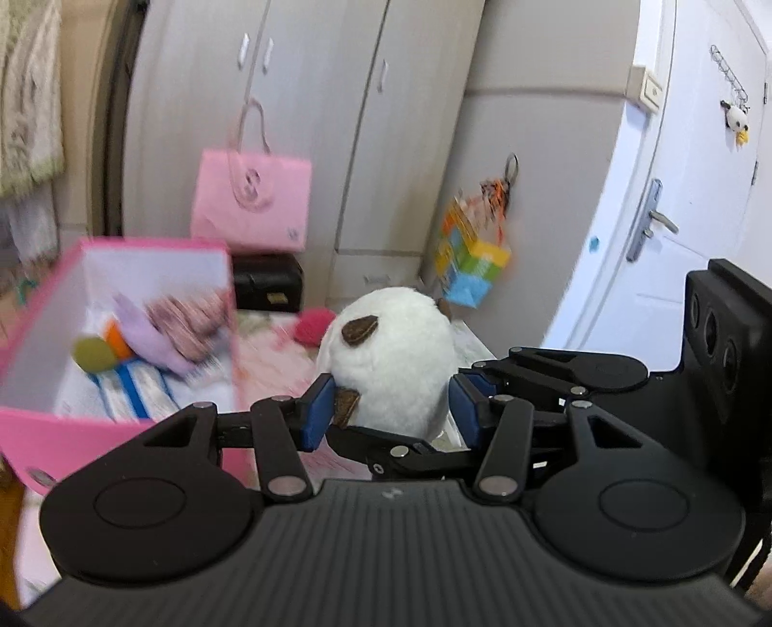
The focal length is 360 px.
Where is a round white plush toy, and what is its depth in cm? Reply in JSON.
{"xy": [387, 351], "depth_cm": 14.7}
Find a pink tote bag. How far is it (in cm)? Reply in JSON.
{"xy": [250, 201], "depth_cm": 88.7}
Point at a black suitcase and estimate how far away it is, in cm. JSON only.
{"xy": [266, 281], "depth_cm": 90.5}
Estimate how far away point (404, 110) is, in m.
1.053
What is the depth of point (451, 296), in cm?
97.8
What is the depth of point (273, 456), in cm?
6.8
